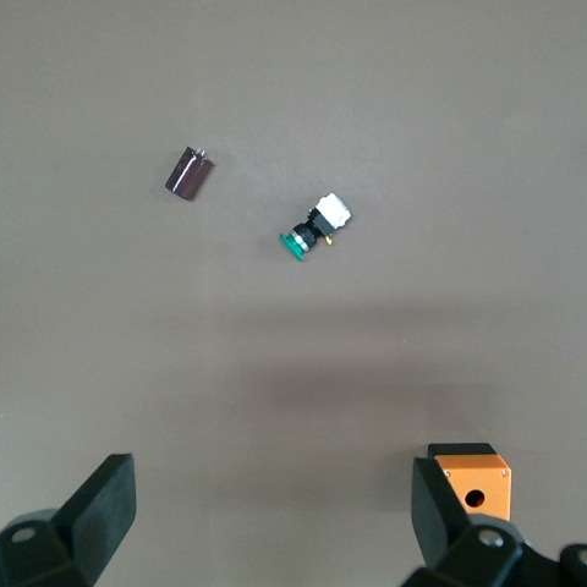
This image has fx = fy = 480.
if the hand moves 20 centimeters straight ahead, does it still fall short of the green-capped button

Yes

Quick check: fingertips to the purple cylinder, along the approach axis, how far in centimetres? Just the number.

37.0

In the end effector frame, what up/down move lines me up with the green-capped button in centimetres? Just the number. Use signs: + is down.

-9.0

